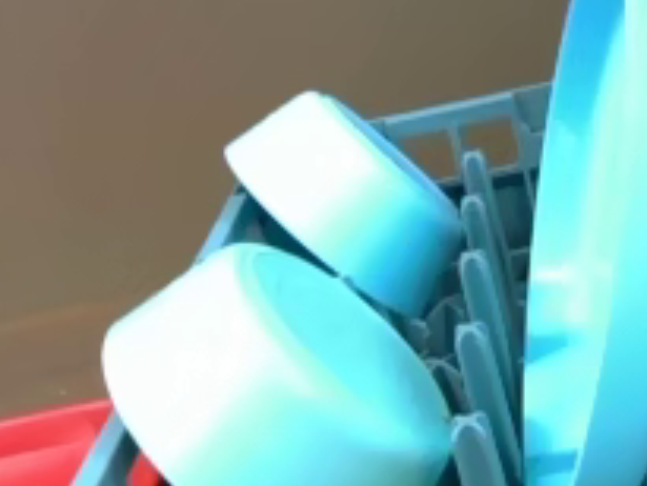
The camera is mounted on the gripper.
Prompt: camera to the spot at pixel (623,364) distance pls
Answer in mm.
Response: 231 millimeters.

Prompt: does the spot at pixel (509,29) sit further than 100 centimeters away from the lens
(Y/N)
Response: N.

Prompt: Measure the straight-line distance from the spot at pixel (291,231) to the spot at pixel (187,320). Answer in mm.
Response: 126 millimeters.

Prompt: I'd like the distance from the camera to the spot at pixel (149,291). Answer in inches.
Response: 26.6 inches.

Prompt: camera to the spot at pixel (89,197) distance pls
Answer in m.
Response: 0.655 meters.

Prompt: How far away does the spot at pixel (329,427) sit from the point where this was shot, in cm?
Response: 28.8 centimeters.

